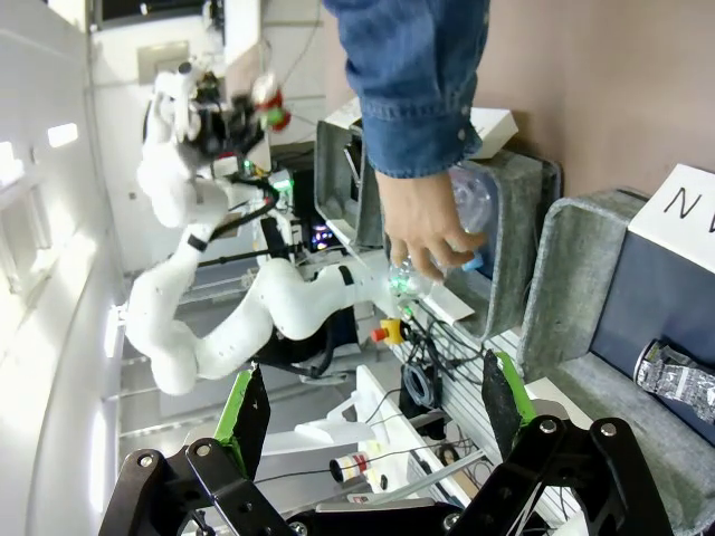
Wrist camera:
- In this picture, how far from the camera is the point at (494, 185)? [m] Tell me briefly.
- Looks like 0.523 metres.
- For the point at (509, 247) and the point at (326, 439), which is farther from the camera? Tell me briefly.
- The point at (326, 439).
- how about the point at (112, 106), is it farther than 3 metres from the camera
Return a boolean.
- True
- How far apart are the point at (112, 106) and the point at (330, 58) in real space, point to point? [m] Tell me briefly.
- Somewhere around 5.099 metres.
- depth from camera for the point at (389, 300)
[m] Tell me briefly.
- Roughly 1.067 metres.
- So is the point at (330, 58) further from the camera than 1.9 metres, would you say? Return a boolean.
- False
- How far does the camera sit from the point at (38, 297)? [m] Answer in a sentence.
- It's 2.630 metres away.
